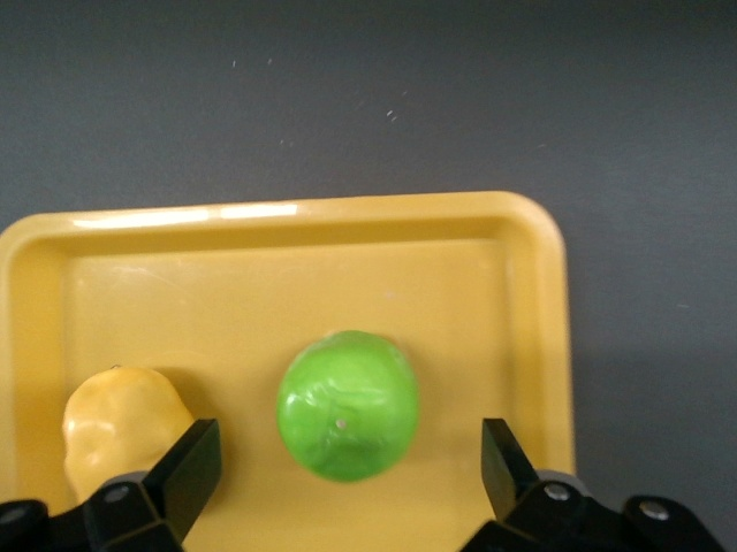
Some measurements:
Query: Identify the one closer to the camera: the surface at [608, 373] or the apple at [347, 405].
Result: the apple at [347, 405]
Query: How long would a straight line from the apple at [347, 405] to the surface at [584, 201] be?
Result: about 195mm
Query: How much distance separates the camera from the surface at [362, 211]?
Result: about 255mm
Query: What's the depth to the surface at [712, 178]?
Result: about 278mm
